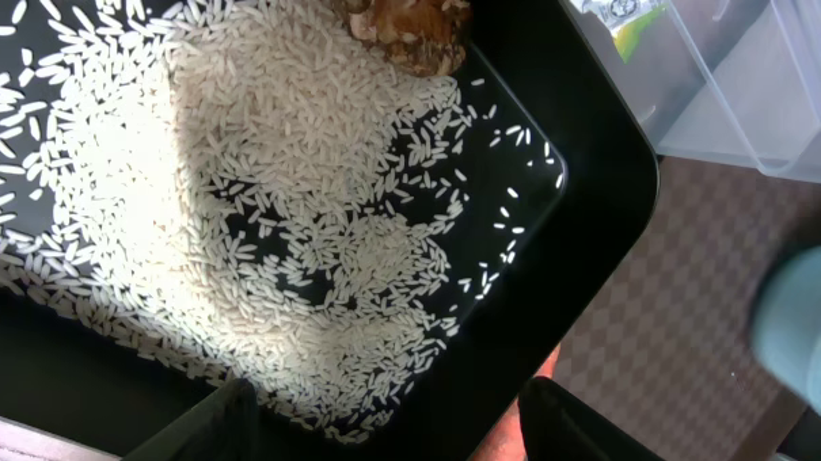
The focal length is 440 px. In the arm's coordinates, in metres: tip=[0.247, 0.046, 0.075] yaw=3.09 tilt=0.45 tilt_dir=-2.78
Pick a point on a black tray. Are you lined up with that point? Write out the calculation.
Black tray: at (50, 377)
Going straight down, the gripper lands at: (299, 277)
Gap right in the picture ≈ -0.076 m
Gap up in the picture ≈ -0.013 m
Picture right, in the arm's axes = (cos(yaw), sin(yaw)) = (cos(3.09), sin(3.09)) = (-0.999, 0.052)
Picture up, in the arm's axes = (-sin(yaw), cos(yaw)) = (-0.052, -0.999)
Move = gap right · picture right + gap up · picture up = -0.076 · (-0.999, 0.052) + (-0.013) · (-0.052, -0.999) = (0.077, 0.009) m
New position = tip + move = (0.247, 0.046) + (0.077, 0.009) = (0.324, 0.055) m
Distance to move = √(0.077² + 0.009²) = 0.078 m
Lined up (within 0.02 m)? 0.078 ≥ 0.02, so no
